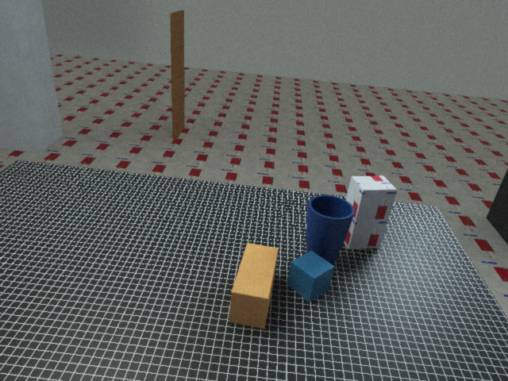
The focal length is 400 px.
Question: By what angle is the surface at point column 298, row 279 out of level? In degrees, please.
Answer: Approx. 90°

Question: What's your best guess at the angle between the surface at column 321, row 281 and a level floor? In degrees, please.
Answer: Approx. 90°

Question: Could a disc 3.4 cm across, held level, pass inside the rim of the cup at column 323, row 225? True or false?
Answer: True

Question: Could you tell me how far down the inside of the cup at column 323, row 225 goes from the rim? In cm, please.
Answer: Approx. 9.8 cm

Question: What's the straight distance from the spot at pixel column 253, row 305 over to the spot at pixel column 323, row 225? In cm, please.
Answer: Approx. 15.5 cm

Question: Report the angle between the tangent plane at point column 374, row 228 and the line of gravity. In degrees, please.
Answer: Approx. 0°

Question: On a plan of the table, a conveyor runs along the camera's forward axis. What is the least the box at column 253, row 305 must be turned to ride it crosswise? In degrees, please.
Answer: Approx. 80°

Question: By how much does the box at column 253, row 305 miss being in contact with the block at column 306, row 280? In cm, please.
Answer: Approx. 2.0 cm

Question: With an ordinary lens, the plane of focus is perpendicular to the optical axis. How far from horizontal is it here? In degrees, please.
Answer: Approx. 61°

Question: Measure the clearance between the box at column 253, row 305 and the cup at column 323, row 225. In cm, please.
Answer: Approx. 5.5 cm

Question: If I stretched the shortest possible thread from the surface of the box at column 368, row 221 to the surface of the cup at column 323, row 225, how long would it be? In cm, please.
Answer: Approx. 2.9 cm

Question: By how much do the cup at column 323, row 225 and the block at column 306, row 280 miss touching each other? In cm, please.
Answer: Approx. 1.1 cm

